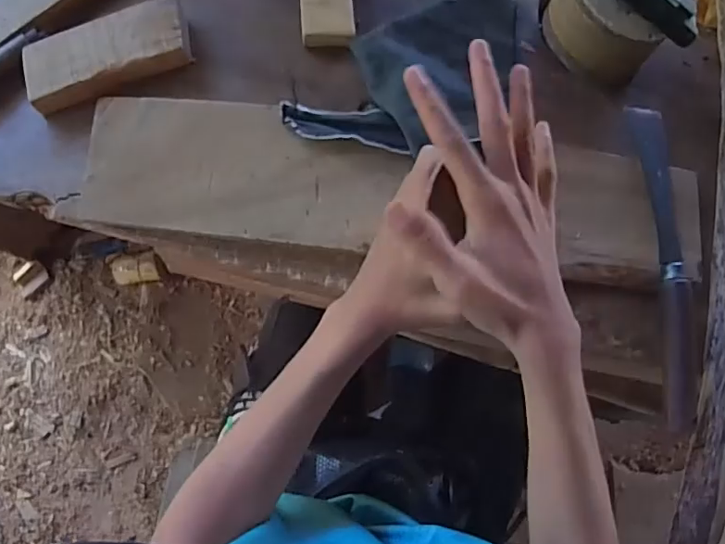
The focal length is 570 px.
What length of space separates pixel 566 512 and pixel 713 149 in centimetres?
37.3

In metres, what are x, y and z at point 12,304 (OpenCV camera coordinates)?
(-0.796, 0.085, 1.135)

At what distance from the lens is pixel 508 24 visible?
455 mm

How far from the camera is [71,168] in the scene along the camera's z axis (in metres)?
0.394

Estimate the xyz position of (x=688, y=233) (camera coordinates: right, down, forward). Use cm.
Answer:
(27.9, -2.7, 42.7)

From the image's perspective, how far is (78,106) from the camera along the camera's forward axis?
0.393 metres

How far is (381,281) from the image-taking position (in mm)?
344

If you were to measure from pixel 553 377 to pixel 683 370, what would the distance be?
0.171m

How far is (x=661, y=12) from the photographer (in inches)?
15.23

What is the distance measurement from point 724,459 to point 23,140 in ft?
2.078

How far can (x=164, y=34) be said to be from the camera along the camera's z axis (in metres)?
0.397

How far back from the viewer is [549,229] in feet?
1.013

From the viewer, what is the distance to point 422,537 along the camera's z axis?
1.290ft

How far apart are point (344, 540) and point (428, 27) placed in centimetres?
39.5

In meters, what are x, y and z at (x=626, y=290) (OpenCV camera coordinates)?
(0.211, 0.017, 0.420)

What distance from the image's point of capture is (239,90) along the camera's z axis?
0.412m
